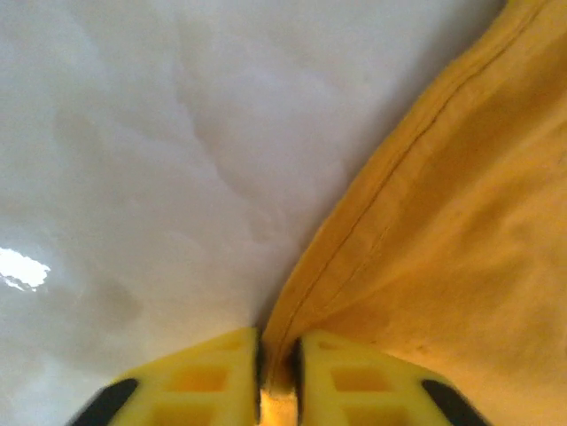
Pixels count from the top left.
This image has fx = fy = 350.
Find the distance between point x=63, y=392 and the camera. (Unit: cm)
8.2 cm
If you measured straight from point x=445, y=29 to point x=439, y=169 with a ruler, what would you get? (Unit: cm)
3.2 cm
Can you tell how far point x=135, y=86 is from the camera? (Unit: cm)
6.6 cm
